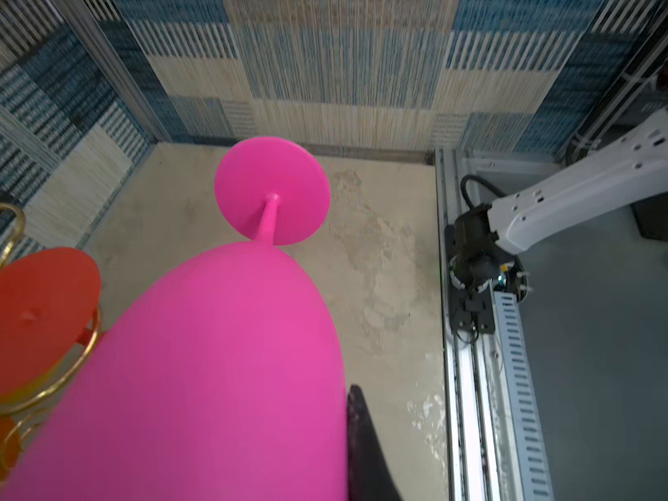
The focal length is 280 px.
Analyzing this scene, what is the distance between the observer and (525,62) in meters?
0.489

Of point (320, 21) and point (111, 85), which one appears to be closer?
point (320, 21)

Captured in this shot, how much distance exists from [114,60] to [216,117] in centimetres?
21.6

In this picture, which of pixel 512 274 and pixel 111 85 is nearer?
pixel 512 274

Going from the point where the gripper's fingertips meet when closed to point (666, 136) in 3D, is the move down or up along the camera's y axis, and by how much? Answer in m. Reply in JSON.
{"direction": "up", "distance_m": 0.147}

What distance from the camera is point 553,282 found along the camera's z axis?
0.500 metres

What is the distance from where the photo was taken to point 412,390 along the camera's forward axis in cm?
43.7

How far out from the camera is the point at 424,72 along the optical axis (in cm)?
53.0

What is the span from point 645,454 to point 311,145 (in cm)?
79.3

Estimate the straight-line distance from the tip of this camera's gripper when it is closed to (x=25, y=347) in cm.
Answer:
16.1

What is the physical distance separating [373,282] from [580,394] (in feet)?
1.150

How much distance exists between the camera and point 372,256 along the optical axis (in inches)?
21.61

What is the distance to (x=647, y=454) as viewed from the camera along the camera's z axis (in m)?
0.380

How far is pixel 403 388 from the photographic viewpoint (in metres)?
0.439

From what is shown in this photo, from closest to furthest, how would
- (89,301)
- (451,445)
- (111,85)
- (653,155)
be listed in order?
(89,301) < (653,155) < (451,445) < (111,85)

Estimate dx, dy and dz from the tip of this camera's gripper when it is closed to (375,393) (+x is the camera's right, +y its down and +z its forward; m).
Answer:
(0.063, 0.159, 0.343)

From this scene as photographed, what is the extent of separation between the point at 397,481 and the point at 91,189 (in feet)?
2.564

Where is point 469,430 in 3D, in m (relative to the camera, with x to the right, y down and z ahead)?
(0.199, 0.244, 0.410)

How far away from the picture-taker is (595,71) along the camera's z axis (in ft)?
1.593

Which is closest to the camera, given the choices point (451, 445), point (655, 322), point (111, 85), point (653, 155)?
point (653, 155)

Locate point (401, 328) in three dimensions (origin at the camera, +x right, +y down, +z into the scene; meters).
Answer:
(0.115, 0.124, 0.482)

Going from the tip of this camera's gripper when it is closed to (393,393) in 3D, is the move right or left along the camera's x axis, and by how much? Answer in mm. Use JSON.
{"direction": "right", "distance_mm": 91}

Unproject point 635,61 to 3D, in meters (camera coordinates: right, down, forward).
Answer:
(0.517, -0.302, 0.457)

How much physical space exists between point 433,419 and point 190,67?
778mm

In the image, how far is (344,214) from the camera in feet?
1.966

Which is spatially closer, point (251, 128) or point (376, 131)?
point (376, 131)

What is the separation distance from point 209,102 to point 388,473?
0.778m
